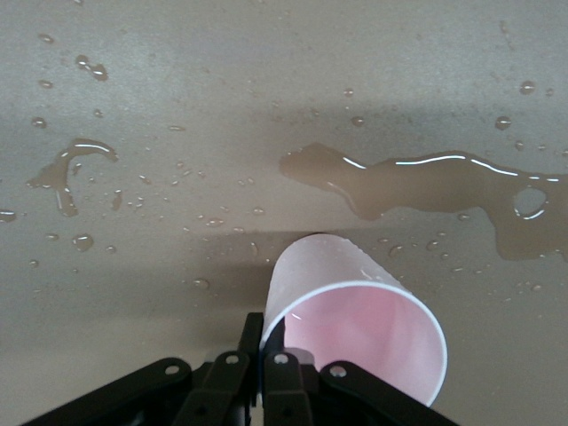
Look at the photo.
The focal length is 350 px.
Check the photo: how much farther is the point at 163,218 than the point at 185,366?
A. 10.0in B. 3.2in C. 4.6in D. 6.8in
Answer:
B
